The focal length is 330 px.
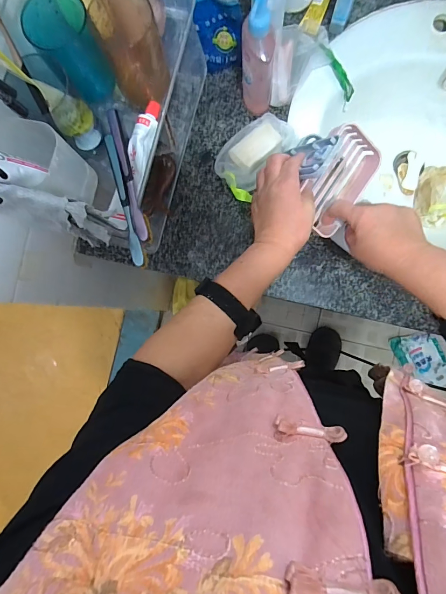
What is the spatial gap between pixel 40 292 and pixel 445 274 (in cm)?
53.2

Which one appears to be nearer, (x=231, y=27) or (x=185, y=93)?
(x=231, y=27)

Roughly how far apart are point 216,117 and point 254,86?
9.6cm

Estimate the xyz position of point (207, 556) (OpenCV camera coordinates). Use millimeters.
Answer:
(-7, 108, 139)

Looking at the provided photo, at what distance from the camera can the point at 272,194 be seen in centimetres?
38.8

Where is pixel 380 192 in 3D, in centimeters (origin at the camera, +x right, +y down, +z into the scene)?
(30.6, -20.4, 64.6)

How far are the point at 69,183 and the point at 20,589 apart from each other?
0.356 meters

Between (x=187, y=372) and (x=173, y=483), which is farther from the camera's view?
(x=187, y=372)

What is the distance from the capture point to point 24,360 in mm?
1394

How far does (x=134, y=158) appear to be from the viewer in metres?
0.419

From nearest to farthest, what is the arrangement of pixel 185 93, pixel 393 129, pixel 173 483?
1. pixel 173 483
2. pixel 185 93
3. pixel 393 129

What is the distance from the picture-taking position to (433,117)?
2.005 feet

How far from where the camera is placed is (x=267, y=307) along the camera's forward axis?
1315 millimetres

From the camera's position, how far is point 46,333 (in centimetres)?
138.6

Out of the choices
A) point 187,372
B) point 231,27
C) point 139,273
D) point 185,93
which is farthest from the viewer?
point 139,273

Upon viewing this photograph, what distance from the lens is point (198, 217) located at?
1.817 ft

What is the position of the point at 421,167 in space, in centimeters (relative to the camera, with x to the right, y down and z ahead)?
(38.9, -25.4, 65.2)

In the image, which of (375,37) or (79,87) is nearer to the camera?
(79,87)

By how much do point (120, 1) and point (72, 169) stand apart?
0.660 feet

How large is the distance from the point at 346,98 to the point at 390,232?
0.319 meters

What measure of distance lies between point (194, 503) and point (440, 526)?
112mm

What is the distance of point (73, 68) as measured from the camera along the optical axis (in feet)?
1.282

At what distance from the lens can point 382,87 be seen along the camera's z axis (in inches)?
22.47
